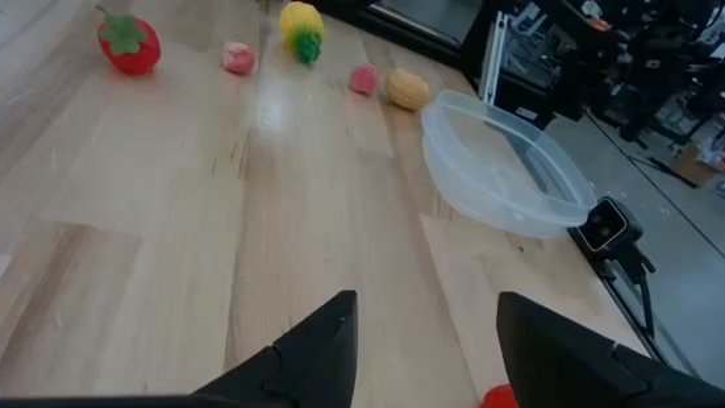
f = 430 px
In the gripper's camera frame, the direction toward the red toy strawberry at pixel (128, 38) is up.
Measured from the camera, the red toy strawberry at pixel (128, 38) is 29.9 cm away.
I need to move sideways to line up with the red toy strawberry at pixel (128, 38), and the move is 19.7 cm to the left.
